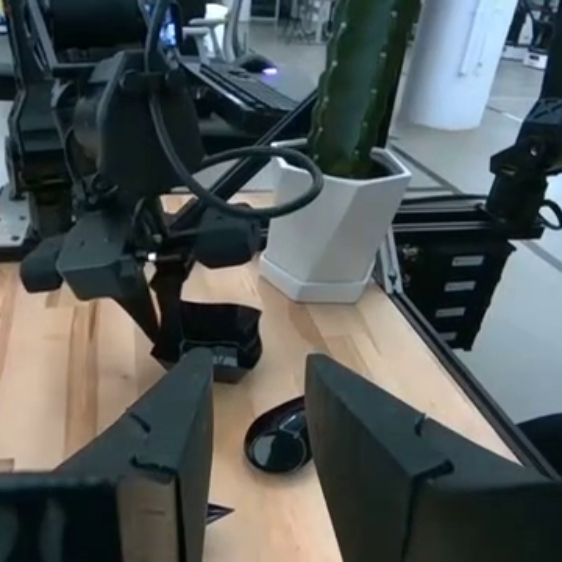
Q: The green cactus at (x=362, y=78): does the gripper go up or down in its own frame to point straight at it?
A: up
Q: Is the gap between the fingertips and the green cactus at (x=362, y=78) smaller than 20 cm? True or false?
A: false
